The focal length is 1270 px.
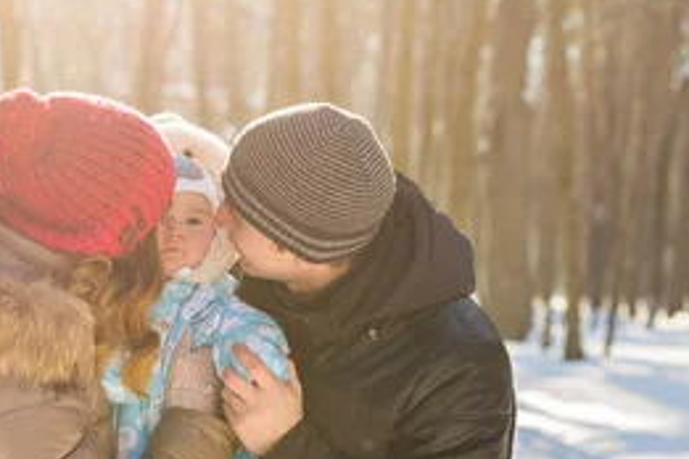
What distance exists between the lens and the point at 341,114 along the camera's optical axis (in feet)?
6.76

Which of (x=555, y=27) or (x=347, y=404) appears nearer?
(x=347, y=404)

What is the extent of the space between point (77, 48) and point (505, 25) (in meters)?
18.4

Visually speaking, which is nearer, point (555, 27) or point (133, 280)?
point (133, 280)

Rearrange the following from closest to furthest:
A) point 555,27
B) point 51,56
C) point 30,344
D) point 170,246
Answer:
point 30,344, point 170,246, point 555,27, point 51,56

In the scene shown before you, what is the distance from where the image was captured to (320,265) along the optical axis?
214 cm

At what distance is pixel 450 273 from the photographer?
2.13m

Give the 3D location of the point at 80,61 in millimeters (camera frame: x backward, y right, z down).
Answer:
(-32462, -6821, -4360)

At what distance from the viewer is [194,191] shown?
7.88ft

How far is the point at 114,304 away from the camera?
2.07 m

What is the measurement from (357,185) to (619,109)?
20506mm

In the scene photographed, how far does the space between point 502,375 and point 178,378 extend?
0.53m

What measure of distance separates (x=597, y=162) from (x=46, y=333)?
2092 cm

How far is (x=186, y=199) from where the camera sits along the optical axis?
2.39m

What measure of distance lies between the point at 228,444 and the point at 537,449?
620 cm

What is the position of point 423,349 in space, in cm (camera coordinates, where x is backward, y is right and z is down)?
(-209, 13, 19)

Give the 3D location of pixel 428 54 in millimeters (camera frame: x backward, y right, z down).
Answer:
(-15849, 1008, -2140)

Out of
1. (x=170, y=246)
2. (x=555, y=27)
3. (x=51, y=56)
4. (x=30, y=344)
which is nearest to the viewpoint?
(x=30, y=344)

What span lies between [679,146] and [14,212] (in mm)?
31084

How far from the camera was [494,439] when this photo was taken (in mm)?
2065

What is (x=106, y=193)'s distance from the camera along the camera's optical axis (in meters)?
2.03

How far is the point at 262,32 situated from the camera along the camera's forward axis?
30798 mm

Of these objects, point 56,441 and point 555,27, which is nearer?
point 56,441
